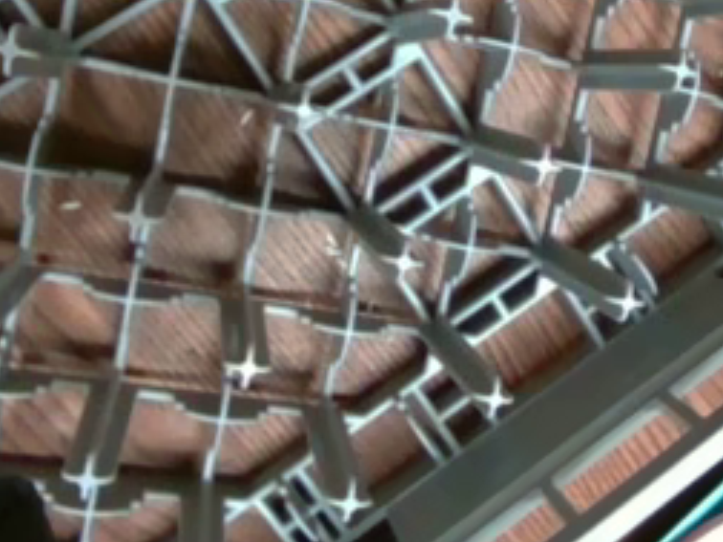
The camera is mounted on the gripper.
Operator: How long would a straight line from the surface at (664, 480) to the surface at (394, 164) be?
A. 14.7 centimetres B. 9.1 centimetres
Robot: A
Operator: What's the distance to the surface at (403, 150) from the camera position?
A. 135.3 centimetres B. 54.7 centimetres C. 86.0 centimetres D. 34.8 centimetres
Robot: D
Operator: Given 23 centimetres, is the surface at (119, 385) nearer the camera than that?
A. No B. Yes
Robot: A
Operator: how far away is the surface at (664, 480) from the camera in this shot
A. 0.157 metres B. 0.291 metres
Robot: B
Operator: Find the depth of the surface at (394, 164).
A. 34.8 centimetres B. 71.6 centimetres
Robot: A
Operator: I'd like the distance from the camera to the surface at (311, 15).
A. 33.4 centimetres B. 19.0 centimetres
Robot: A
